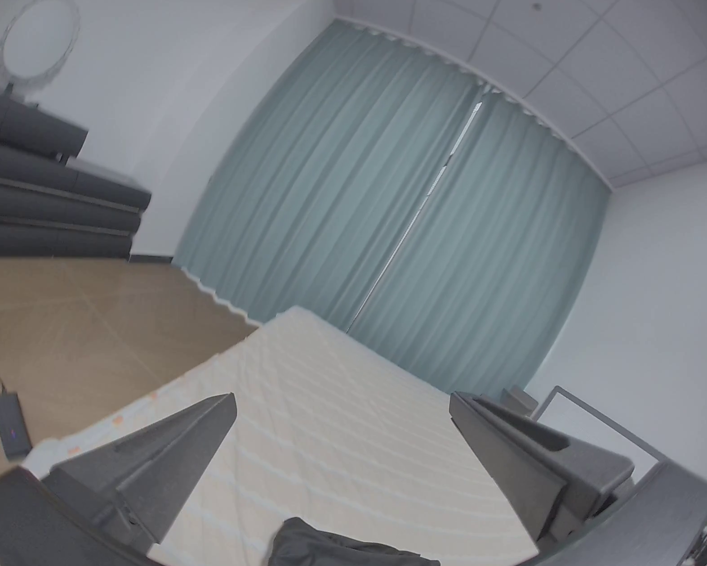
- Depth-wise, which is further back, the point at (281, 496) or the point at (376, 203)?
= point at (376, 203)
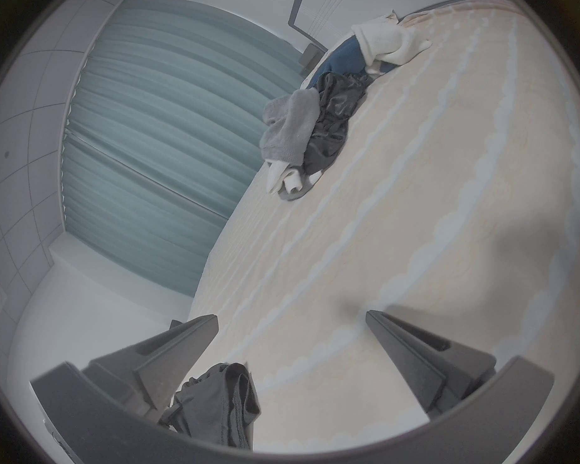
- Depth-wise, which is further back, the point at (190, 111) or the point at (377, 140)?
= point at (190, 111)
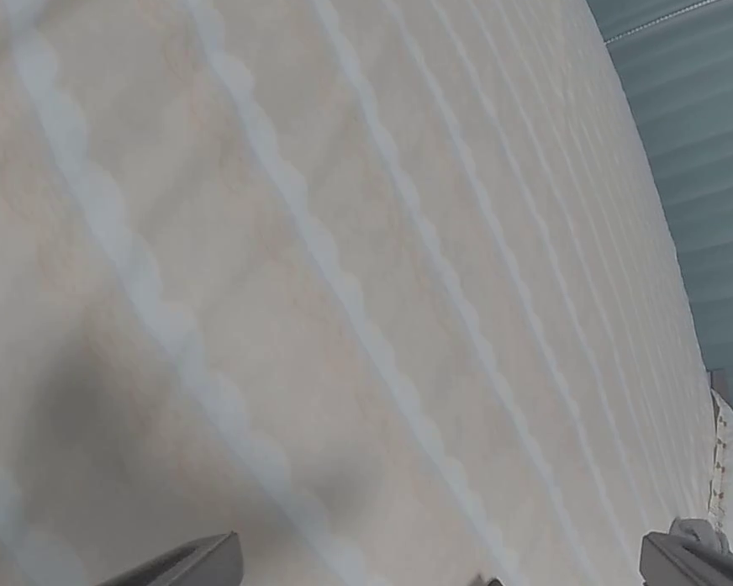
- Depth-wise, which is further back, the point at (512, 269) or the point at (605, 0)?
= point at (605, 0)
